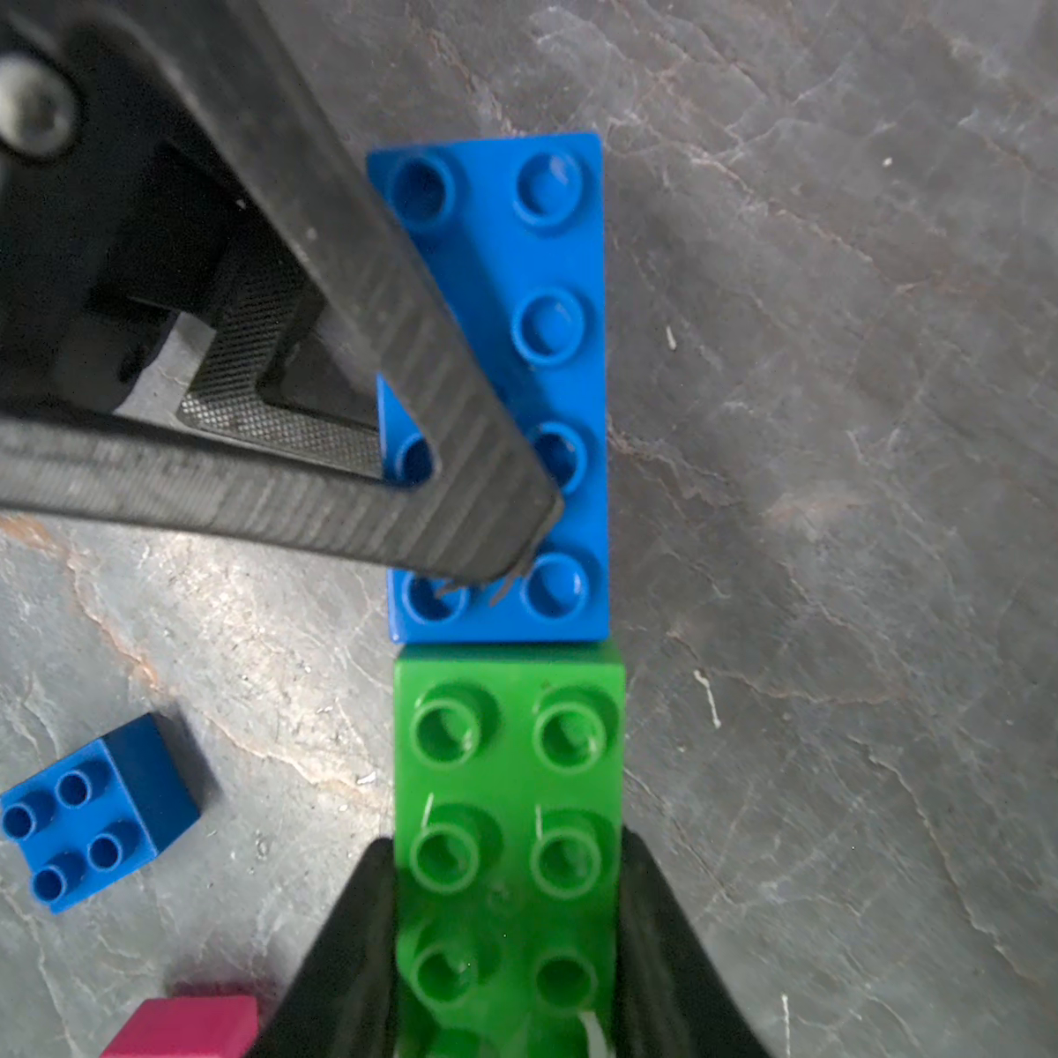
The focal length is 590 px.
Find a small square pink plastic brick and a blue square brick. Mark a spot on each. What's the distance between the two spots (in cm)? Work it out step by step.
Small square pink plastic brick: pixel (194, 1026), depth: about 15.2 cm
Blue square brick: pixel (93, 817), depth: about 14.9 cm
Offset across the image: about 5.6 cm
Depth offset = 15.2 - 14.9 = 0.3 cm
Total distance = sqrt(offset across the image^2 + depth offset^2) = sqrt(5.6^2 + 0.3^2) = 5.6 cm
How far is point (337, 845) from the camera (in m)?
0.165
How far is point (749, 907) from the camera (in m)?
0.160
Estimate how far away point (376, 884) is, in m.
0.080
